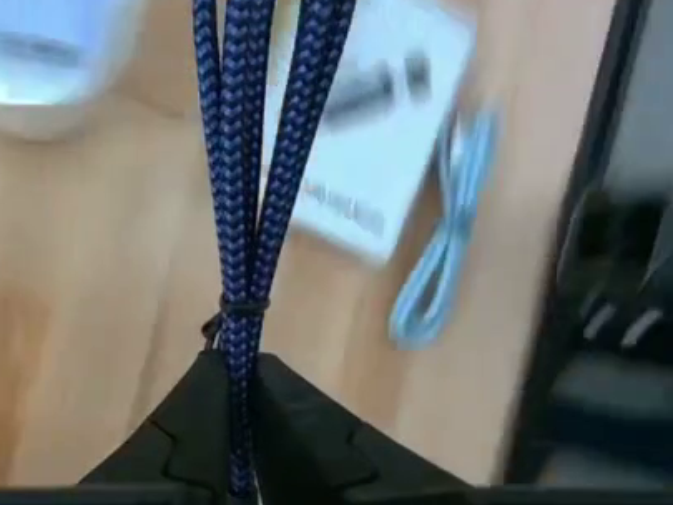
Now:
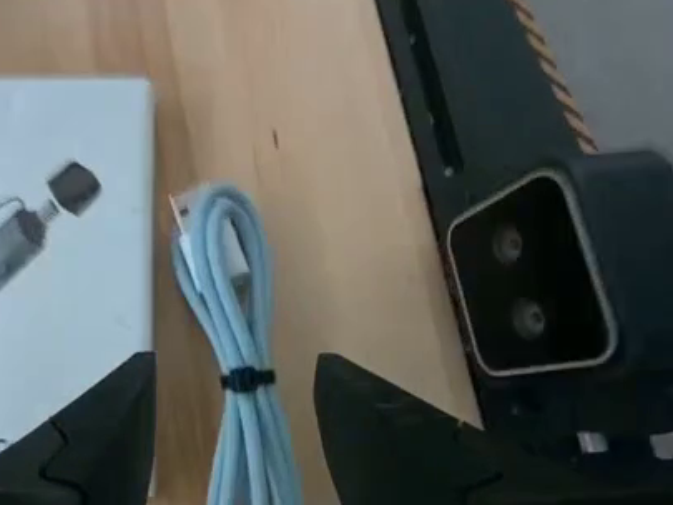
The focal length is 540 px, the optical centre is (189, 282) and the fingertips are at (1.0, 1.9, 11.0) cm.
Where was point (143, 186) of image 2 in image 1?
[452, 88]
